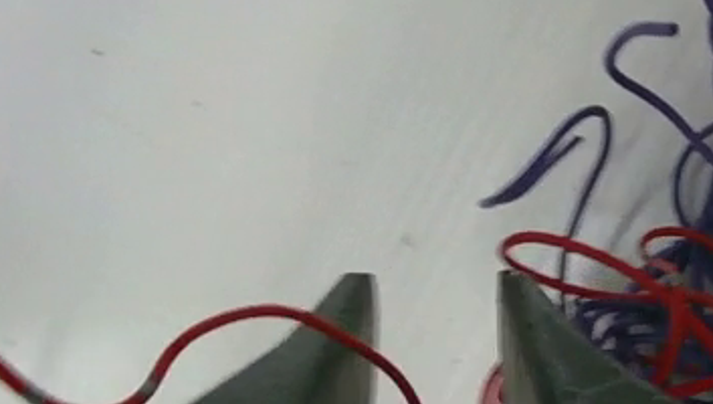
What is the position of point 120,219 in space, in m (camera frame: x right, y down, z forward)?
(-0.071, 0.005, 0.275)

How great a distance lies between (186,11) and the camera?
26.1cm

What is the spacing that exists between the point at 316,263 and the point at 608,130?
3.30 inches

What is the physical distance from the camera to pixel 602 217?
17.8 centimetres

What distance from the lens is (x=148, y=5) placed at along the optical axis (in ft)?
0.895

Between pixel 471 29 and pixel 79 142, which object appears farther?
pixel 79 142

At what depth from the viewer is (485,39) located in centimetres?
19.8

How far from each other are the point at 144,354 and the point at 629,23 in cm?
16.8

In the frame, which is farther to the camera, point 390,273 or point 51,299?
point 51,299

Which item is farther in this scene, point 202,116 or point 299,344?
point 202,116

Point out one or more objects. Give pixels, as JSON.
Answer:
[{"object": "single thin red wire", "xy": [259, 312]}]

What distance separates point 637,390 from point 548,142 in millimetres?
103

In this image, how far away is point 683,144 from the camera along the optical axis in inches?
6.60

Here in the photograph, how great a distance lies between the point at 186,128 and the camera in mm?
258

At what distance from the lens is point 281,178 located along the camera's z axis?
0.234 meters

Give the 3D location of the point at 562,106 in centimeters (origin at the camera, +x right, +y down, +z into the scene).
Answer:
(4.5, -2.1, 18.5)

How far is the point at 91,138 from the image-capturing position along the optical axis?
0.937ft

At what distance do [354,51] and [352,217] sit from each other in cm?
4.2
